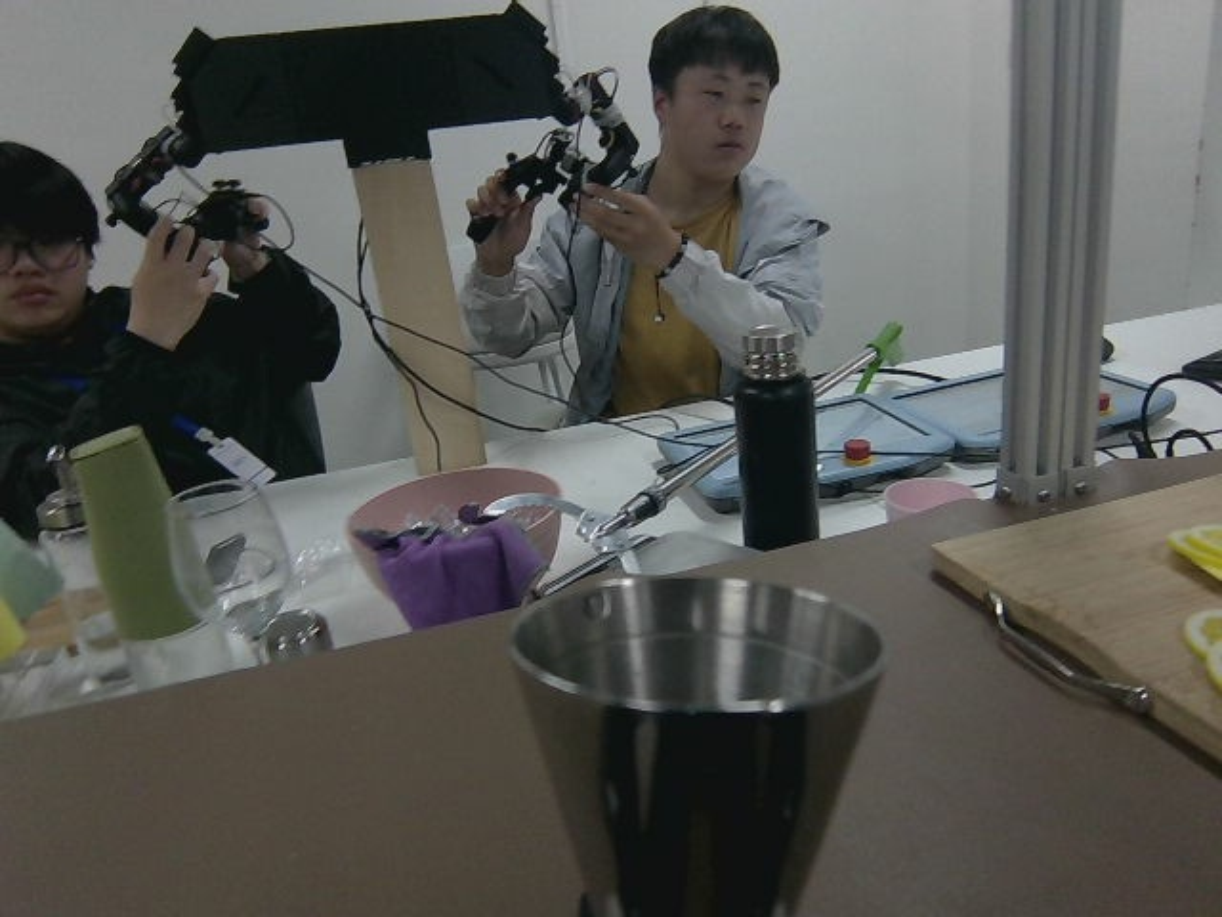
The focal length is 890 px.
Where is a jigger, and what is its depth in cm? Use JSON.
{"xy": [739, 730], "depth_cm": 13.3}
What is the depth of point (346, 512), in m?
1.071
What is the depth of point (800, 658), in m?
0.173
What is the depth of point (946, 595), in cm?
55.4
